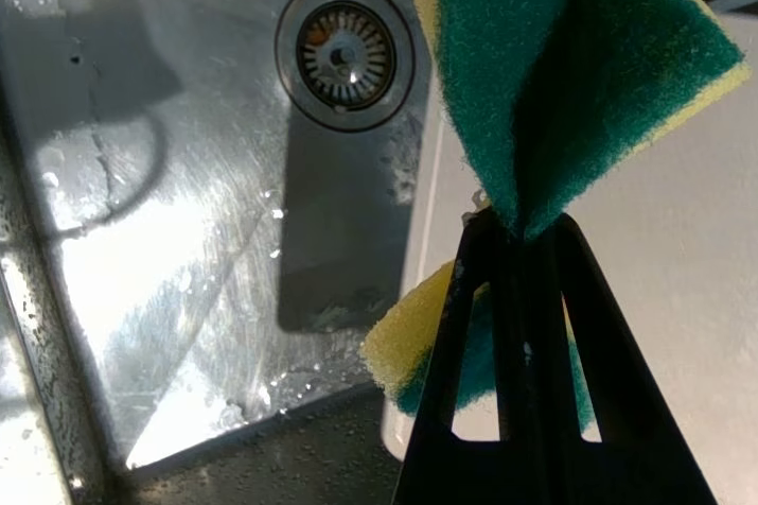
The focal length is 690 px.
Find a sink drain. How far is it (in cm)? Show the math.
Pixel: (342, 45)
Edge pixels: (276, 55), (412, 55)
Size in the image = 412 - 276 = 136 px
True size ≈ 10.6 cm
Depth = focal length × true size / size in the image = 690 × 10.6 / 136 = 53.8 cm
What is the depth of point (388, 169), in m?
0.539
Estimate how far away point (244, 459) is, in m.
0.474
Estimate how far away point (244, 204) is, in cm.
48.2
